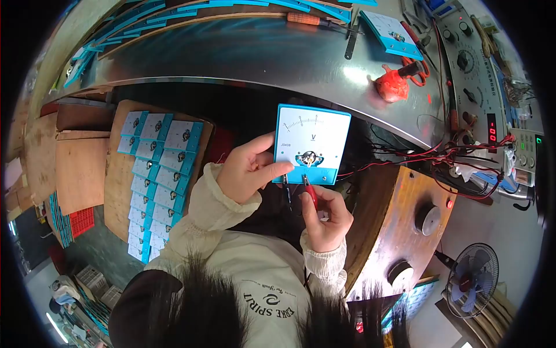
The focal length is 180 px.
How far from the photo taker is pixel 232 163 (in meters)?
0.226

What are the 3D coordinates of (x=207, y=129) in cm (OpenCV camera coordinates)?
(-21.4, -16.5, 50.2)

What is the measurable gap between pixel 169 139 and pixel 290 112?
1.407 feet

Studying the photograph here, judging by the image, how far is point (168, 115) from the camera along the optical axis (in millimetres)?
466

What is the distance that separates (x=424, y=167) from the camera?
2.992 ft

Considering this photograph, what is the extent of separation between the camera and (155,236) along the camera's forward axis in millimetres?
510

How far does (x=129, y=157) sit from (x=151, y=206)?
8.81 inches

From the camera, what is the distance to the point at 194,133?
47.6cm

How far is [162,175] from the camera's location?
47.9 centimetres

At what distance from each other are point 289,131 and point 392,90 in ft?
0.571

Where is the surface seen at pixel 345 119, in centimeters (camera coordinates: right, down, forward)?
(9.0, -8.3, 21.2)

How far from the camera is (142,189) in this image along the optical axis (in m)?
0.476

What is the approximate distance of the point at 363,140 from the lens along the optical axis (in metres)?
1.005

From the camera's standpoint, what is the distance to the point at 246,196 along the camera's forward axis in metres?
0.230

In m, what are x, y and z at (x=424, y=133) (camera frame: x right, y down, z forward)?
(0.279, -0.093, 0.241)
